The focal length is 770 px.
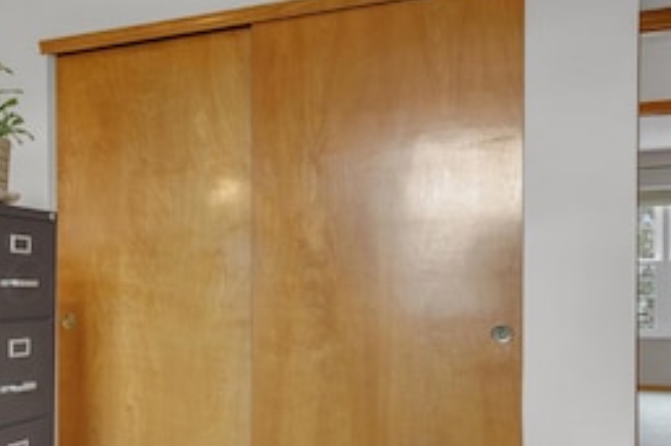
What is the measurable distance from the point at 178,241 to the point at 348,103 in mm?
839

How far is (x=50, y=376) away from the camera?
2.24 meters

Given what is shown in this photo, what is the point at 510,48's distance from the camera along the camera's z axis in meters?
2.71

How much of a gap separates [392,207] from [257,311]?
620 mm

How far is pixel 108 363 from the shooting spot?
3033mm

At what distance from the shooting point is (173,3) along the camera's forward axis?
3.06 m

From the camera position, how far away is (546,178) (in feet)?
8.70

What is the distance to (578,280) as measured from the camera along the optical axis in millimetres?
2616

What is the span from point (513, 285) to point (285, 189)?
2.76 feet

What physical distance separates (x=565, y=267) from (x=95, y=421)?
6.12 ft

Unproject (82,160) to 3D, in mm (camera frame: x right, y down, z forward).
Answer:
(-1071, -266, 3111)

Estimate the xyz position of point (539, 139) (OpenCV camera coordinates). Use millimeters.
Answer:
(611, -254, 2667)

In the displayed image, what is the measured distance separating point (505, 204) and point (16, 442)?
5.64ft

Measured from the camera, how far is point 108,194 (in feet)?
10.1

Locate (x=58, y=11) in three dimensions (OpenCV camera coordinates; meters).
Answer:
(-1.19, -0.91, 3.19)

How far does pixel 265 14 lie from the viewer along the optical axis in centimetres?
292

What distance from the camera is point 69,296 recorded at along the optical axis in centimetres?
309

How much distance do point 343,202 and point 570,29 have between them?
0.87m
